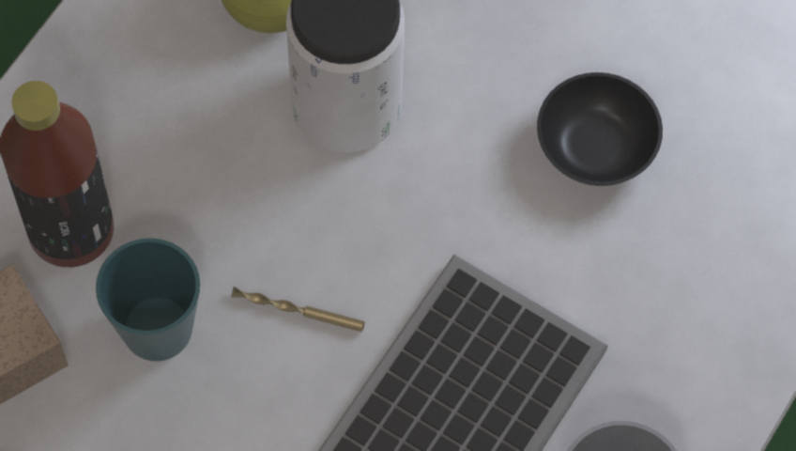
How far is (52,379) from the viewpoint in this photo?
5.369 feet

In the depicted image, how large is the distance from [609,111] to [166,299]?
359mm

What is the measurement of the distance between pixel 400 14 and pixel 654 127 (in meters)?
0.222

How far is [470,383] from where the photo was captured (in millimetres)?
1624

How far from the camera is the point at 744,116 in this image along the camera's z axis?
1729 mm

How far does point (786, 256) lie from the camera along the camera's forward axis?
168.3 centimetres

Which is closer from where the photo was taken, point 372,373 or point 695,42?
point 372,373

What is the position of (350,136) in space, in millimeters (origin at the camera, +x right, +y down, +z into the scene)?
(-35, -65, 1682)

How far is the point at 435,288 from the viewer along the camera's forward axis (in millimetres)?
1654

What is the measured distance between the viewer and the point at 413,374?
1627 millimetres

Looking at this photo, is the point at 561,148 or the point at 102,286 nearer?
the point at 102,286

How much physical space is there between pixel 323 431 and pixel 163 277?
0.516 feet

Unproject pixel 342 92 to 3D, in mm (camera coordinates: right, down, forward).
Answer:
(-39, -93, 1617)

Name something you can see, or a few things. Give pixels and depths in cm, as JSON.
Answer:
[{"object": "bottle", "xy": [56, 178], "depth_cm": 154.0}, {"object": "bowl", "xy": [600, 129], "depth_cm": 171.9}]

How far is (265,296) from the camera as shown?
65.20 inches

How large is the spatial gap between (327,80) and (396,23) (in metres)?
0.064

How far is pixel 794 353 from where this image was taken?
1652 mm
